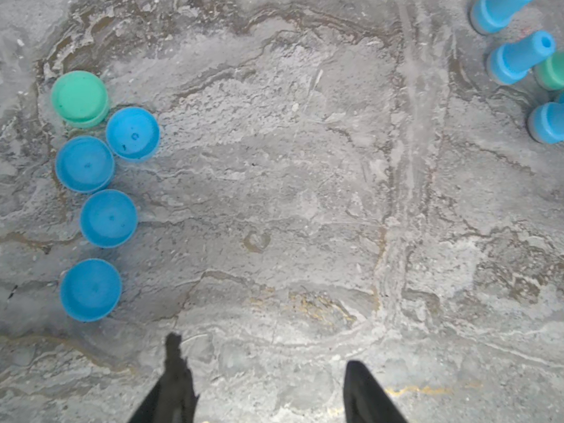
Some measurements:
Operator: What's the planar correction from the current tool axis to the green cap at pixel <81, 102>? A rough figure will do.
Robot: left 10cm / up 4cm
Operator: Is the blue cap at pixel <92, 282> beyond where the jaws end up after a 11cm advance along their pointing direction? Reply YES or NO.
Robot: NO
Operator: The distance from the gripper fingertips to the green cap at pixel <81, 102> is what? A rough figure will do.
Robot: 16cm
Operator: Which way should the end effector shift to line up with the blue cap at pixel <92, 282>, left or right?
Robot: left
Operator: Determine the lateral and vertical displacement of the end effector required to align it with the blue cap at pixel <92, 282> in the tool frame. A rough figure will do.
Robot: left 8cm / down 3cm
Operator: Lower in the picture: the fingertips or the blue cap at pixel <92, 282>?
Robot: the fingertips
